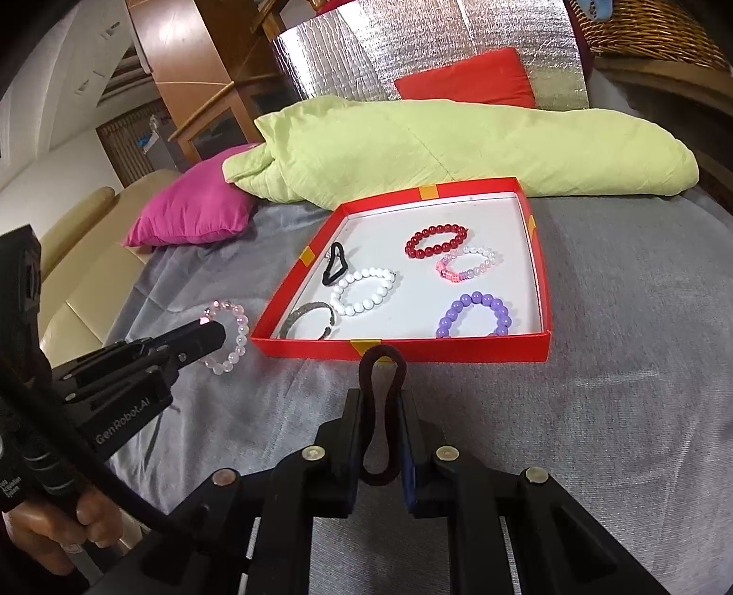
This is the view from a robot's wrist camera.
The 3D distance between point [546, 424] and point [433, 367] comes to 9.2 cm.
Of point [424, 358] and point [515, 181], the lower depth value goes to point [424, 358].
In this photo, of point [370, 333] and point [409, 177], the one closer to the camera is point [370, 333].
A string stretched from point [515, 181] to point [409, 177] would measure 15.8 cm.
Taking point [546, 424] as the reference, point [433, 367] is farther away by 6.5 cm.
